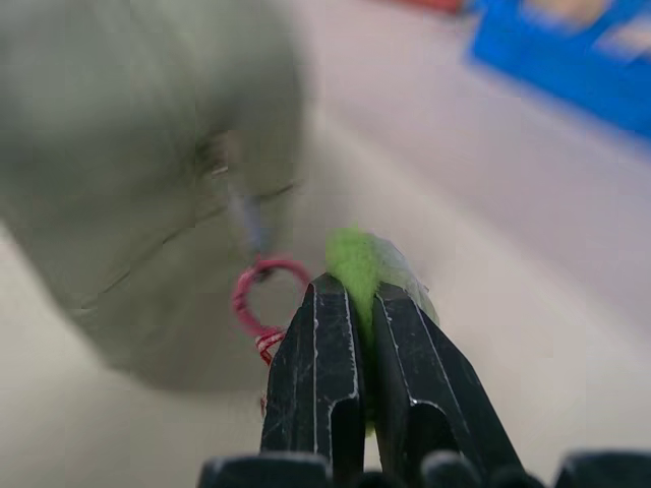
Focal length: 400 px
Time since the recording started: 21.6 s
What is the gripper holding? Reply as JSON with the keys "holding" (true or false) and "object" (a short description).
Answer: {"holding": true, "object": "fuzzy green item with a whitish part"}
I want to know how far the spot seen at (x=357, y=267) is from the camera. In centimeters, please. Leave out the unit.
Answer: 8.6
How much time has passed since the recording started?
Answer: 21.6 seconds have passed since the recording started.
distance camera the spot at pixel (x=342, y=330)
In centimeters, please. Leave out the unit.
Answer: 6.9
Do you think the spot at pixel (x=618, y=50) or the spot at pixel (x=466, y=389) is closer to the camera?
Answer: spot at pixel (x=466, y=389)
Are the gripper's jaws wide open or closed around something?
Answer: The jaws are closed around something.
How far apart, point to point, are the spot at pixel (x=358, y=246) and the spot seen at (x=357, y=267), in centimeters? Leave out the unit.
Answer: 0.6
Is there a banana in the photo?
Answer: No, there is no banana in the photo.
